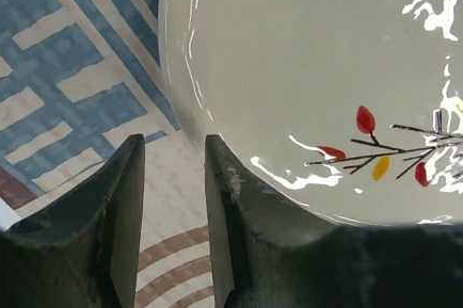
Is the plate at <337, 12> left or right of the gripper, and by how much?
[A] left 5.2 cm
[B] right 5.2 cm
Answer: [B] right 5.2 cm
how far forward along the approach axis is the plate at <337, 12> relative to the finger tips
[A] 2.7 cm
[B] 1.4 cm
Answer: [A] 2.7 cm
